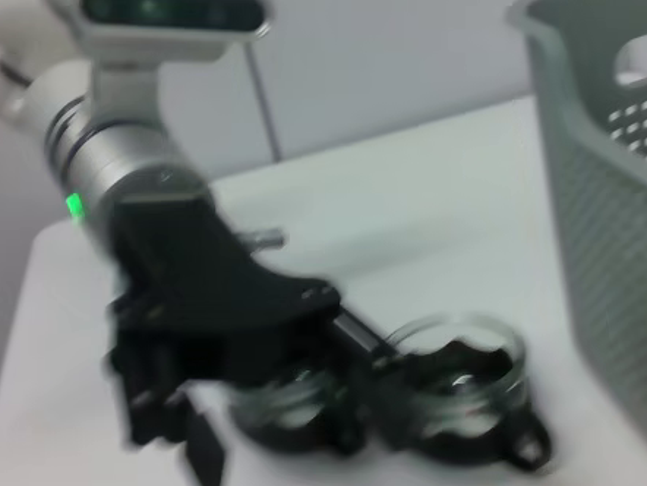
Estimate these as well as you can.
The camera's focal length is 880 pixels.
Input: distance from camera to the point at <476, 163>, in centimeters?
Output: About 73.1cm
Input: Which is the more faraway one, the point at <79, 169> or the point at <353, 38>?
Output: The point at <353, 38>
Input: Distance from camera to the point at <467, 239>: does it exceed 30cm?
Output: Yes
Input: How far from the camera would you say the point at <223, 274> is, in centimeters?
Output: About 34.7cm
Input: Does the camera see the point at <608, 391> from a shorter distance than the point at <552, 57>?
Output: No
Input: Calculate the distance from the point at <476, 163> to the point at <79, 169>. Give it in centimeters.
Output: About 41.4cm
